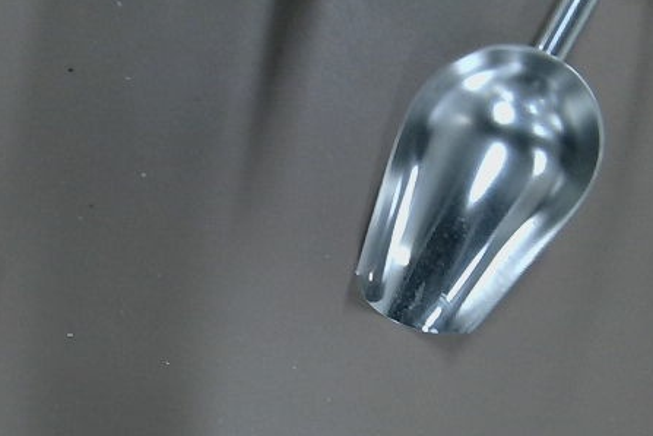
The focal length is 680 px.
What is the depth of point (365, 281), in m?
0.356
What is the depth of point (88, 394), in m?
0.371
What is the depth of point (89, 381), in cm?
37.1
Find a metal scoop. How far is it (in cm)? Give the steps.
Pixel: (494, 161)
Edge pixels: (425, 331), (553, 11)
Span in the image = √((553 − 425)² + (331 − 11)²) = 345 px
Physical span ≈ 18.3 cm
Depth = focal length × physical span / span in the image = 680 × 18.3 / 345 = 36.1 cm
